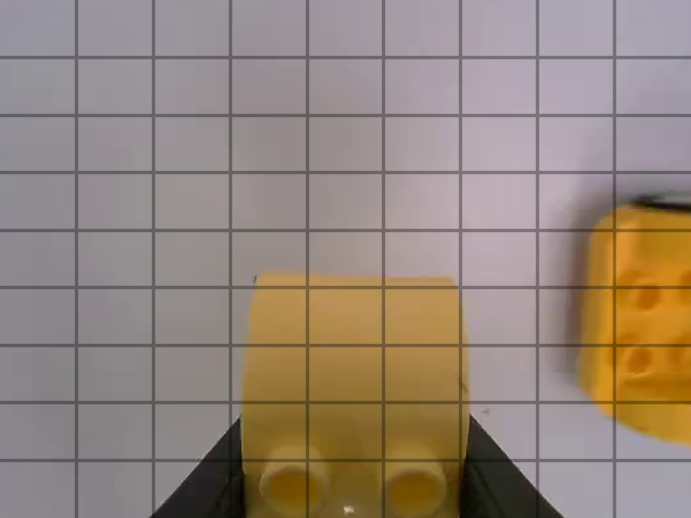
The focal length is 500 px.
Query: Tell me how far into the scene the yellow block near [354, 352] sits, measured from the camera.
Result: Roughly 7 cm
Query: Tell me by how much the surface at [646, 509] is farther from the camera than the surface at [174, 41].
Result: Roughly 4 cm
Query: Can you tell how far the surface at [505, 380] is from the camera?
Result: Roughly 15 cm
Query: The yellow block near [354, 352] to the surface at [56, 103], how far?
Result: Roughly 11 cm
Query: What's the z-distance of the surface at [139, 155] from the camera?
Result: Roughly 13 cm
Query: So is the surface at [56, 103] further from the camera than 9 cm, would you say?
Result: Yes
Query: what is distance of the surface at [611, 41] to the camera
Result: Roughly 13 cm
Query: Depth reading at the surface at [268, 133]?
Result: Roughly 13 cm
